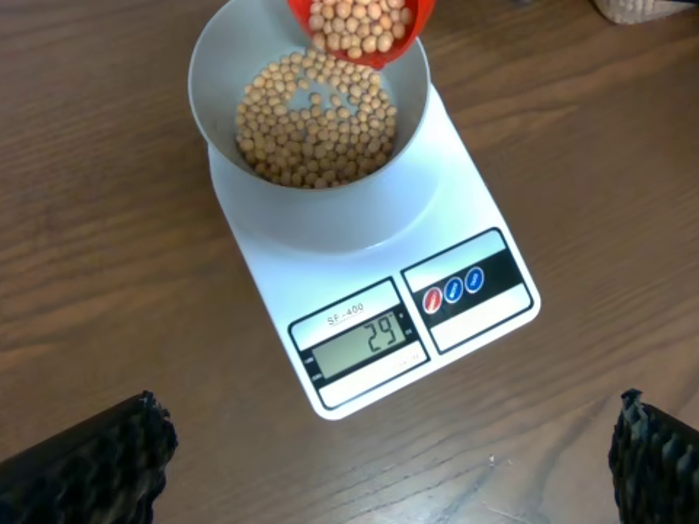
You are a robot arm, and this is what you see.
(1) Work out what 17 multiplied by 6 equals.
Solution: 17 multiplied by 6 equals 102.
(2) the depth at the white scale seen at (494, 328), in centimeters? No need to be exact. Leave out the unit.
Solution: 28
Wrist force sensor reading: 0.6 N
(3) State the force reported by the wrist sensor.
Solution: 0.6 N
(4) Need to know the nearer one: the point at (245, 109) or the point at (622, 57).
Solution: point at (245, 109)
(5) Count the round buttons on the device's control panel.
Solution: There are three round buttons.
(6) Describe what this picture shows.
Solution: A red scoop holds small round beige beans over a pale bowl of the same beans, which sits on a white digital scale on a brown wooden surface, with dark textured gripper fingers at the lower edges.
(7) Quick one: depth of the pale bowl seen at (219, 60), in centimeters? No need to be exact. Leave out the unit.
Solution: 25
